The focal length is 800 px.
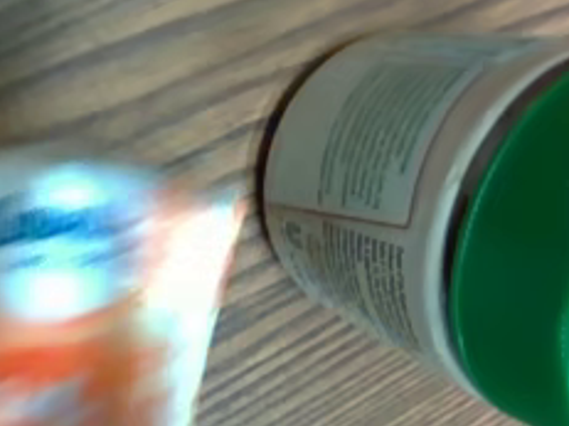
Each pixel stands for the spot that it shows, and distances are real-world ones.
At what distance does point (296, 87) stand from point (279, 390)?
0.075 meters

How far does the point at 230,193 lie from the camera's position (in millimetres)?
182

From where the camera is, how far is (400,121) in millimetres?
150

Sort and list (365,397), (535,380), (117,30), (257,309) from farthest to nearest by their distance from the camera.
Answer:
(365,397) → (257,309) → (117,30) → (535,380)

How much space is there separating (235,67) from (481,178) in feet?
0.212

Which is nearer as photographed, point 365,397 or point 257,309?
point 257,309

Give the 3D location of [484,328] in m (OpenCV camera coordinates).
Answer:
(0.030, 0.018, 0.133)

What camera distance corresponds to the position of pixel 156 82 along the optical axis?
0.545 feet

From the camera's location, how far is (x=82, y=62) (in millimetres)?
156

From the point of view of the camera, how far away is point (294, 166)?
17.1cm

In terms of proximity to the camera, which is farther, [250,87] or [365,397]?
[365,397]

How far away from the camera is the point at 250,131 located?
181 millimetres

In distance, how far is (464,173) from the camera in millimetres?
135

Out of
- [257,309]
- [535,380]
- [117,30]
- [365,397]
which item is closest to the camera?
[535,380]

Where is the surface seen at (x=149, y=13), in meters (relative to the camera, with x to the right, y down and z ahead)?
(-0.028, -0.041, 0.162)

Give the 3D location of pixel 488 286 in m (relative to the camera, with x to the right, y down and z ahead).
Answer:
(0.030, 0.011, 0.130)

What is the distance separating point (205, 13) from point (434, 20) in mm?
61

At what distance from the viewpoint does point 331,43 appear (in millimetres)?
187

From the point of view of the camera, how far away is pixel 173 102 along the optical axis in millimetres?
169

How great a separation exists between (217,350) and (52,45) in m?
0.082

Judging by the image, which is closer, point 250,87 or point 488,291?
point 488,291

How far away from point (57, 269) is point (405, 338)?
7.0 cm
